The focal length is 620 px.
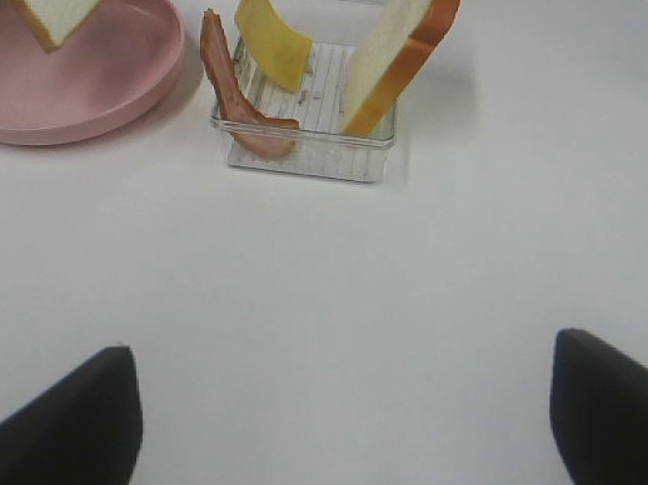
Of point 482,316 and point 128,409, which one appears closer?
point 128,409

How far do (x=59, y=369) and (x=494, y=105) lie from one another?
392 mm

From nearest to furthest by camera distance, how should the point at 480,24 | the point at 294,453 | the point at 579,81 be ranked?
the point at 294,453
the point at 579,81
the point at 480,24

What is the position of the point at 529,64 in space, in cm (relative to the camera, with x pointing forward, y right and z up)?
(57.2, 19.1, 16.5)

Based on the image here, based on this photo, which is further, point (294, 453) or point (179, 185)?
point (179, 185)

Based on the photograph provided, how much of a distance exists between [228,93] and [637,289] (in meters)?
0.317

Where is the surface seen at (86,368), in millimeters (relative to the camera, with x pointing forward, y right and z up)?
(107, -40, -21)

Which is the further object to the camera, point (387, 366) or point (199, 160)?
point (199, 160)

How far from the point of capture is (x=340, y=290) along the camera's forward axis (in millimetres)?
414

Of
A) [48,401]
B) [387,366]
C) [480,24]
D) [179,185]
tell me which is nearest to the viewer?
[48,401]

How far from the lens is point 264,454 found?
13.76 inches

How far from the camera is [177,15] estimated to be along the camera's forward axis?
0.542 metres

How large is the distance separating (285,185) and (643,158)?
291 millimetres

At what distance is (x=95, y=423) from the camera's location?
0.101 meters

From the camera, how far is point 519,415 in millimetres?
368

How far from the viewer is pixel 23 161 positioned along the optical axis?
47.1 cm

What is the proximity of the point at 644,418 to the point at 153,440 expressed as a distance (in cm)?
30.9

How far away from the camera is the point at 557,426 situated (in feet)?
0.390

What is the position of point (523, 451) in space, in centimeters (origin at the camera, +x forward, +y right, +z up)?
(35.5, 11.2, -11.7)

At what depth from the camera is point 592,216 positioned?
1.518 feet

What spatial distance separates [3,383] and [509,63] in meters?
0.477

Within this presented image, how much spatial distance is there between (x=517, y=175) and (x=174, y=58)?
298 mm

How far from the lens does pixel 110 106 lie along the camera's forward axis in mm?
503
